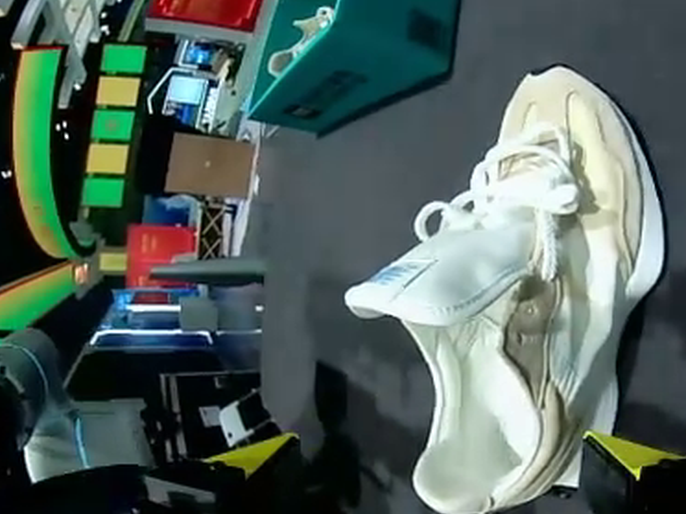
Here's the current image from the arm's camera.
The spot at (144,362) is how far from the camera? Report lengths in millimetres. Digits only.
5099
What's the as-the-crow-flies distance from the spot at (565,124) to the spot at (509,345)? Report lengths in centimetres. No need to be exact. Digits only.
13
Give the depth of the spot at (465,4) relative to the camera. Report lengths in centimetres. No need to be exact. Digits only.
36
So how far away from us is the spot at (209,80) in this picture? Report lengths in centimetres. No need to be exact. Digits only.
630
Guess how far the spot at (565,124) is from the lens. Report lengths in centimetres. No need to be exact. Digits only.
19
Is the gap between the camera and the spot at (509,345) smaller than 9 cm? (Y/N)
N
